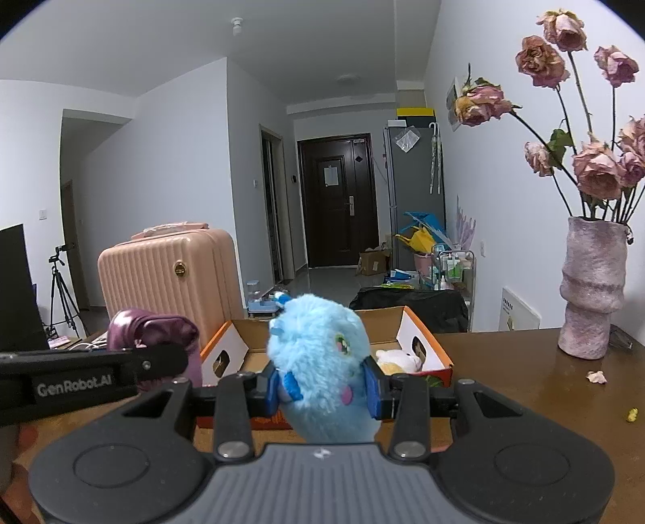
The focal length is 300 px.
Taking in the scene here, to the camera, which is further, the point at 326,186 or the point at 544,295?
the point at 326,186

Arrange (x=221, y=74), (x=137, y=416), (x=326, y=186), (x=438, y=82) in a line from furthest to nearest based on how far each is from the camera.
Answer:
1. (x=326, y=186)
2. (x=221, y=74)
3. (x=438, y=82)
4. (x=137, y=416)

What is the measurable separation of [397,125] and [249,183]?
1635 millimetres

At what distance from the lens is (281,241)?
4010 millimetres

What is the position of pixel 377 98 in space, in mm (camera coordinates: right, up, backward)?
(790, 2840, -3735)

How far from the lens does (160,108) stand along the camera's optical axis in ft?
8.109

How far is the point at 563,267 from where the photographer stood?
1.333ft

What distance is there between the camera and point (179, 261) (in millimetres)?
480

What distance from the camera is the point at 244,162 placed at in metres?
2.829

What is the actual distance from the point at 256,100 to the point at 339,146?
5.607ft

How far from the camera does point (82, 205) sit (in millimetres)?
3023

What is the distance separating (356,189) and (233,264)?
4.251 meters

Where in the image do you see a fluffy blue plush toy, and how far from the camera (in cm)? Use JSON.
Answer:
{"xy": [318, 355], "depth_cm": 11.4}

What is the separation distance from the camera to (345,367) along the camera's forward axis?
0.378 ft

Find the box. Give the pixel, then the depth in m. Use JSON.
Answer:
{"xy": [435, 351], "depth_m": 0.371}

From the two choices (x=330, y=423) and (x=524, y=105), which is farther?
(x=524, y=105)

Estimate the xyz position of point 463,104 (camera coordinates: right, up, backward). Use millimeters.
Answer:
(162, 217, -272)

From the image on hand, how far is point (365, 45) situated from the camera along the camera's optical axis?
7.453 ft

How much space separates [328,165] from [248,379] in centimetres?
480.5
